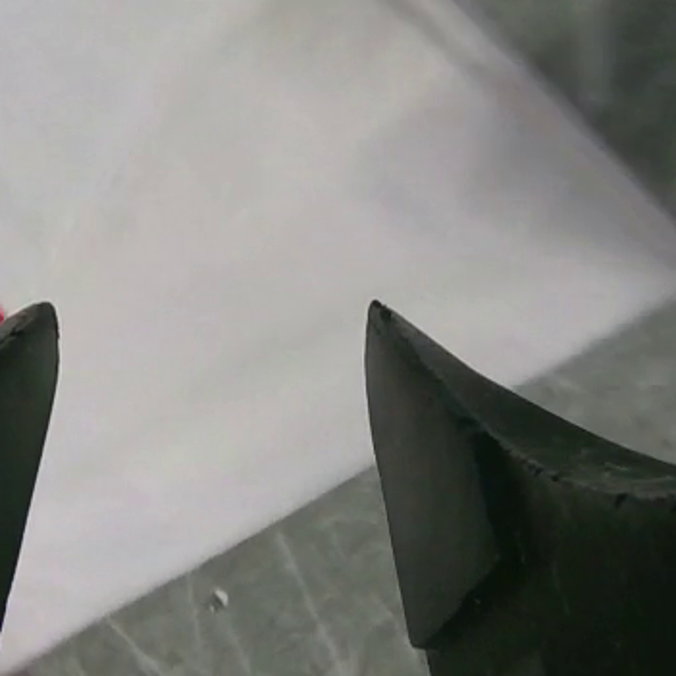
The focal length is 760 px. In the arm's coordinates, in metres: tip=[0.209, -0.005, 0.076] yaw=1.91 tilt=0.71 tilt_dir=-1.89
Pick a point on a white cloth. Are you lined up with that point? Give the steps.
White cloth: pixel (162, 114)
Going straight down, the gripper lands at: (363, 201)
Error right in the image ≈ -0.066 m
Error up in the image ≈ 0.013 m
Image right, in the arm's axes = (cos(yaw), sin(yaw)) = (cos(1.91), sin(1.91)) = (-0.333, 0.943)
Image up, in the arm's axes = (-sin(yaw), cos(yaw)) = (-0.943, -0.333)
Move = error right × image right + error up × image up = -0.066 × (-0.333, 0.943) + 0.013 × (-0.943, -0.333) = (0.010, -0.067) m
Target = tip + move = (0.209, -0.005) + (0.010, -0.067) = (0.219, -0.072) m
Length of the move = √(0.010² + (-0.067)²) = 0.068 m
Lined up (within 0.02 m)? 0.068 ≥ 0.02, so no
